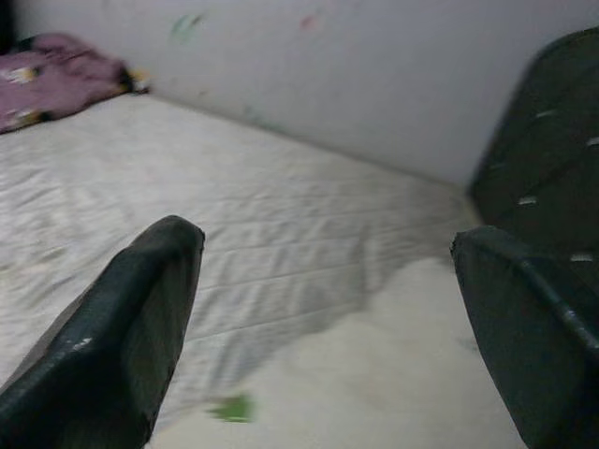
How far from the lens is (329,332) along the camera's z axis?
1.477 feet

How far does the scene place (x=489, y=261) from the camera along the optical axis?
0.084m

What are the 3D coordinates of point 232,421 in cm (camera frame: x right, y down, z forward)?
(-6.0, 18.0, 34.1)

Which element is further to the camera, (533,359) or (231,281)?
(231,281)

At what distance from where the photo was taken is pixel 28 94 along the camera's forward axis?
110.9 cm

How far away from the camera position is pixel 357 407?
33.9cm

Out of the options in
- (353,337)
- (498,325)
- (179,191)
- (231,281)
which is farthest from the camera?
(179,191)

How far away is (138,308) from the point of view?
6.2 cm

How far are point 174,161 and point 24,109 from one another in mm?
430

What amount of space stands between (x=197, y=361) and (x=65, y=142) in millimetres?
755

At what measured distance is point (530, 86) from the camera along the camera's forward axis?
1.052 meters

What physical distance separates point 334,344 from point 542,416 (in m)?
0.369

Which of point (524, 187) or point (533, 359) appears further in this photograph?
point (524, 187)

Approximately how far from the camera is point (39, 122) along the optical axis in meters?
1.040

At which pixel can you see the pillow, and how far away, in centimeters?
(402, 375), 37.1 centimeters

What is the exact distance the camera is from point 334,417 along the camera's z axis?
1.083 feet

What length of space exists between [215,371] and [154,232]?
0.477 m

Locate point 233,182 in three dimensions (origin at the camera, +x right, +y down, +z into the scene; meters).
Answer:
(-0.169, -0.098, 0.985)
